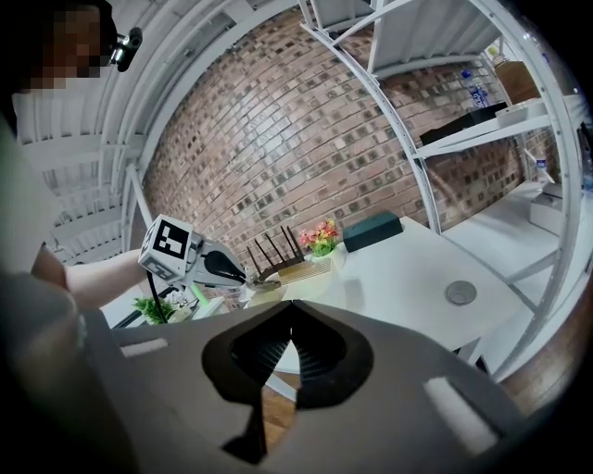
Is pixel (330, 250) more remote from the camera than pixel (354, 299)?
yes
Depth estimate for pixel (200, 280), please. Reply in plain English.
Maybe 211 mm.
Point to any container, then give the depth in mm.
(309, 268), 336 mm
